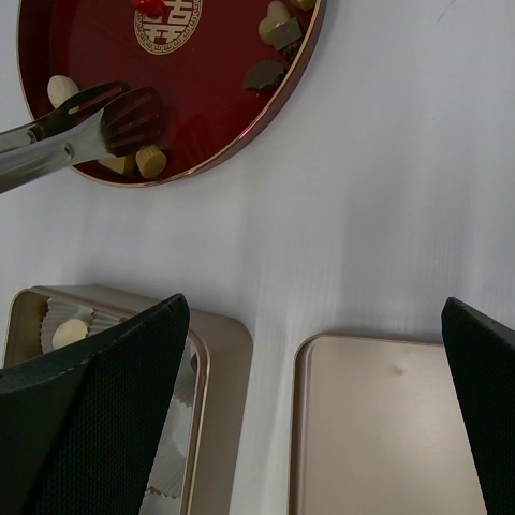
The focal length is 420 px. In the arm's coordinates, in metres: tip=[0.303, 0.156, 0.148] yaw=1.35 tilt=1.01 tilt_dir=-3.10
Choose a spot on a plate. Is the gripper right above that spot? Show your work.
Plate: at (194, 54)
Where the gripper would land: (394, 300)
Error right in the image: about -0.156 m
Error up in the image: about 0.193 m
Image right, in the arm's axes = (cos(yaw), sin(yaw)) = (cos(1.35), sin(1.35)) = (0.219, 0.976)
Image up, in the arm's axes = (-sin(yaw), cos(yaw)) = (-0.976, 0.219)
Move = error right * image right + error up * image up = -0.156 * (0.219, 0.976) + 0.193 * (-0.976, 0.219) = (-0.223, -0.110) m
Goal = tip + move = (0.303, 0.156) + (-0.223, -0.110) = (0.080, 0.046) m
Length of the move = sqrt((-0.223)^2 + (-0.110)^2) = 0.249 m
Lined up (within 0.02 m)? 0.249 >= 0.02, so no
